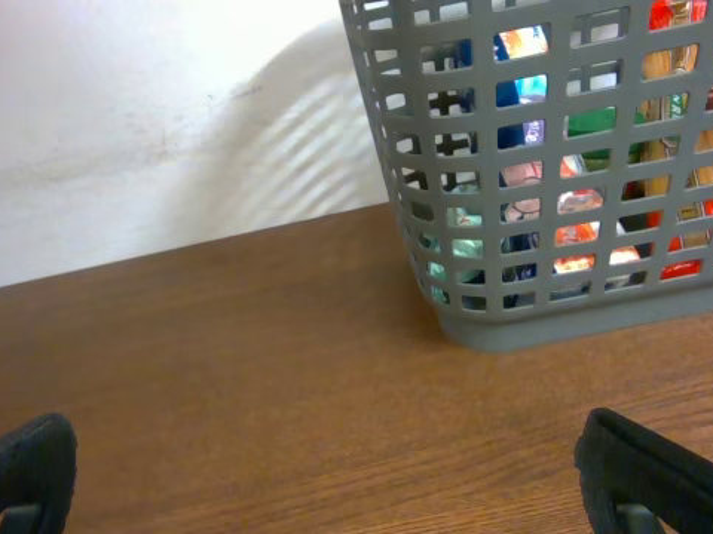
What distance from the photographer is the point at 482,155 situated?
259mm

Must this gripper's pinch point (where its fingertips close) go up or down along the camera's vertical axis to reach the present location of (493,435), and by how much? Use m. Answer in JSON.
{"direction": "down", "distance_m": 0.069}

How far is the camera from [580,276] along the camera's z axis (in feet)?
1.034

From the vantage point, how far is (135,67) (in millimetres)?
520

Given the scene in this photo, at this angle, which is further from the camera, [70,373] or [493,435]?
[70,373]

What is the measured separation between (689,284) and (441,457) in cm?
20.8

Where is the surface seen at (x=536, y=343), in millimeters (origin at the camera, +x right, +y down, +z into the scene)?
(132, 56, 356)

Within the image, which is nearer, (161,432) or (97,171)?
(161,432)

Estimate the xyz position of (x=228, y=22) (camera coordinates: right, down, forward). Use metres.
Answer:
(-0.138, -0.262, 0.511)

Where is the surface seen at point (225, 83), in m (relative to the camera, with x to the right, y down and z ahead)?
(-0.148, -0.207, 0.540)

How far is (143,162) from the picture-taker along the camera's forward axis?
570mm

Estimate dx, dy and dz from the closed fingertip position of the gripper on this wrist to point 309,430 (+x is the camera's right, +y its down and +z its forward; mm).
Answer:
(-28, 77, 229)

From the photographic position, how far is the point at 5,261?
607mm

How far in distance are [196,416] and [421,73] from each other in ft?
0.918

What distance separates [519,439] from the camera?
29.1cm

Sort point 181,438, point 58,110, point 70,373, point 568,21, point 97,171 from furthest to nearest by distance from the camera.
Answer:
1. point 97,171
2. point 58,110
3. point 70,373
4. point 181,438
5. point 568,21

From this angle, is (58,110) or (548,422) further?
(58,110)

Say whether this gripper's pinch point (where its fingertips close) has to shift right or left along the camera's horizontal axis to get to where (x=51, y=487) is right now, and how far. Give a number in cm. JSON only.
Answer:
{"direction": "left", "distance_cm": 4.5}

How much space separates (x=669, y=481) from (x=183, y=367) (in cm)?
39.6

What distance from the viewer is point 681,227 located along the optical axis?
298mm

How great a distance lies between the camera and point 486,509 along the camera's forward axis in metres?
0.257

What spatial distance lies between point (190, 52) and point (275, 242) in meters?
0.231

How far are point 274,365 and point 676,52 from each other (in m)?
0.330

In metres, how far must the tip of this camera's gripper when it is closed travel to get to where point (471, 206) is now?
0.210

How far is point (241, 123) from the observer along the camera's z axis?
0.562m

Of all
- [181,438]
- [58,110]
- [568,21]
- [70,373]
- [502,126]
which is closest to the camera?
[568,21]

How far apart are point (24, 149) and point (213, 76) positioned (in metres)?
0.237
